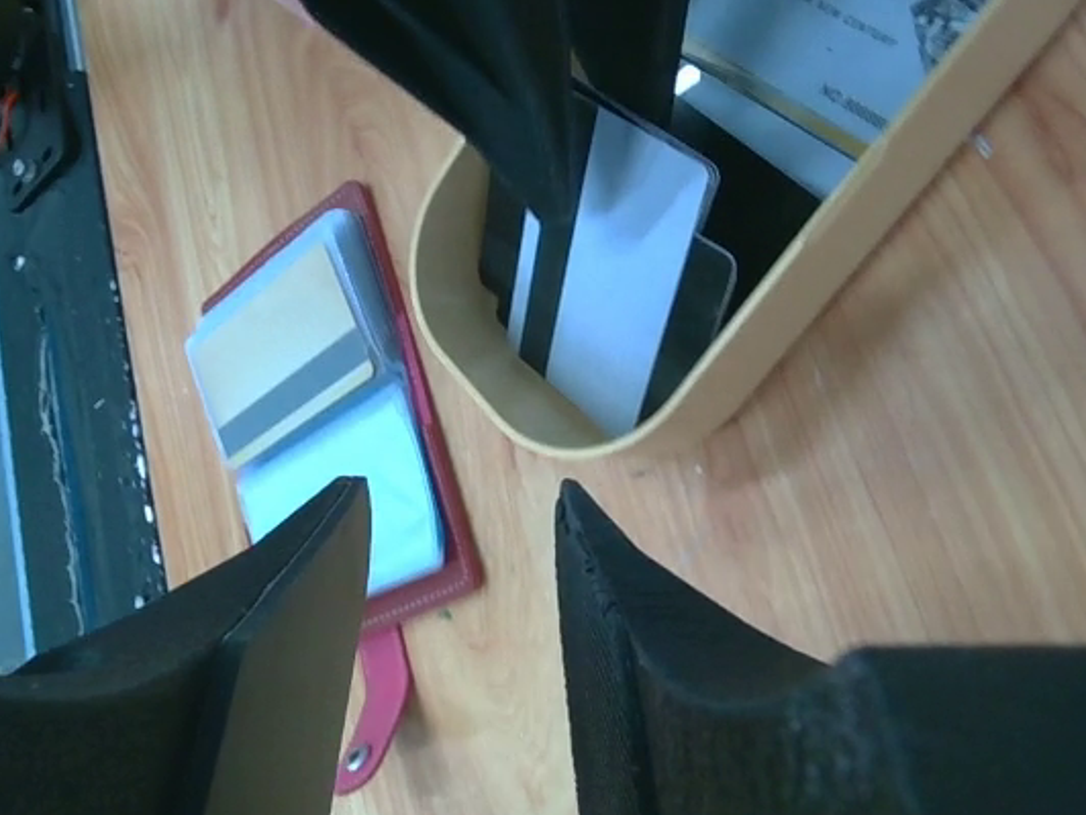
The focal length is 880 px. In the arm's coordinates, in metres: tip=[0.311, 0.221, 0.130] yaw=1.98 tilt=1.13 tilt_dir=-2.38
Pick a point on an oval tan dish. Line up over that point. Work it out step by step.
Oval tan dish: at (537, 417)
Going straight down, the gripper lands at: (712, 503)
Error right in the picture: about -0.038 m
Error up in the picture: about 0.024 m
Picture right, in the arm's axes = (cos(yaw), sin(yaw)) = (cos(1.98), sin(1.98)) = (-0.398, 0.917)
Picture up, in the arm's axes = (-sin(yaw), cos(yaw)) = (-0.917, -0.398)
Move = error right * picture right + error up * picture up = -0.038 * (-0.398, 0.917) + 0.024 * (-0.917, -0.398) = (-0.007, -0.044) m
New position = tip + move = (0.311, 0.221) + (-0.007, -0.044) = (0.304, 0.177) m
Distance to move = sqrt((-0.007)^2 + (-0.044)^2) = 0.045 m
Lined up already (within 0.02 m)? 0.045 >= 0.02, so no
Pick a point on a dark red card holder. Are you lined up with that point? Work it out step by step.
Dark red card holder: at (392, 607)
Going straight down, the gripper lands at: (712, 503)
Error right in the picture: about -0.113 m
Error up in the picture: about -0.035 m
Picture right, in the arm's axes = (cos(yaw), sin(yaw)) = (cos(1.98), sin(1.98)) = (-0.398, 0.917)
Picture up, in the arm's axes = (-sin(yaw), cos(yaw)) = (-0.917, -0.398)
Move = error right * picture right + error up * picture up = -0.113 * (-0.398, 0.917) + (-0.035) * (-0.917, -0.398) = (0.077, -0.090) m
New position = tip + move = (0.311, 0.221) + (0.077, -0.090) = (0.388, 0.131) m
Distance to move = sqrt(0.077^2 + (-0.090)^2) = 0.118 m
Lined up (within 0.02 m)? 0.118 >= 0.02, so no
